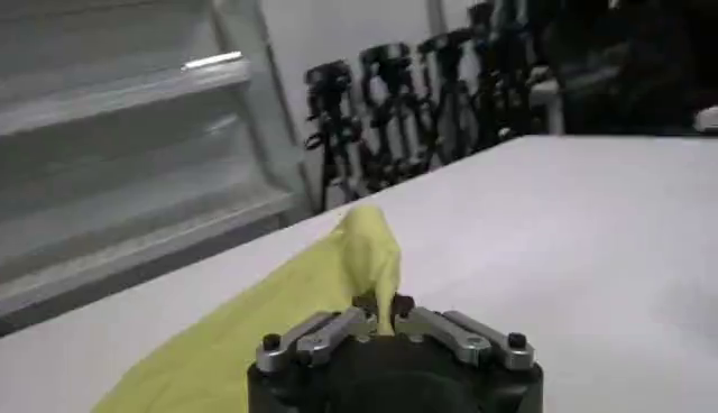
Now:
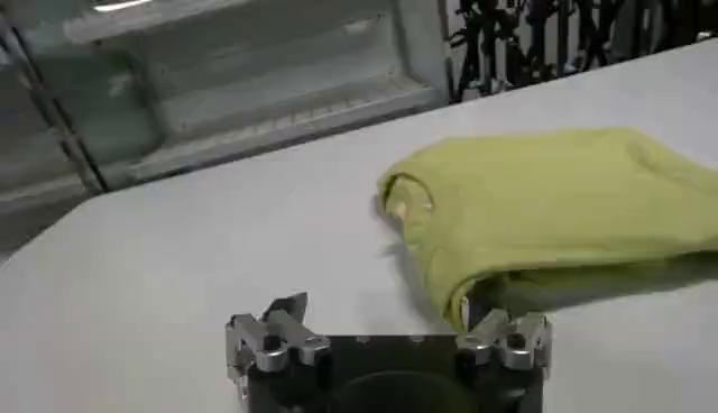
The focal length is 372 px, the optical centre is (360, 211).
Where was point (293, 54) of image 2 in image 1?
[140, 168]
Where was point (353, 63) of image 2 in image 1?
[211, 172]
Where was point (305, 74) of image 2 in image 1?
[157, 187]
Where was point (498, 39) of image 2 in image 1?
[349, 141]
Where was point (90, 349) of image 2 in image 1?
out of view
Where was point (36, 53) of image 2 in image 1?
out of view
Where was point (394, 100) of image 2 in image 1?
[255, 209]
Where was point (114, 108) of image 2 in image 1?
out of view
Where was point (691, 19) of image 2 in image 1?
[492, 120]
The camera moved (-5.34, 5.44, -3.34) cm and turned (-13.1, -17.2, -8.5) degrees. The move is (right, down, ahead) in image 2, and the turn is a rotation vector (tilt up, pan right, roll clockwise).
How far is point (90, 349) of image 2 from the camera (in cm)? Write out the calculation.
Match in image 1: out of view, so can't triangulate
Estimated depth ≈ 27.2 cm
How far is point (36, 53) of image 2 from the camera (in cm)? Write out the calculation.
Match in image 1: out of view, so can't triangulate
Estimated depth ≈ 84.2 cm
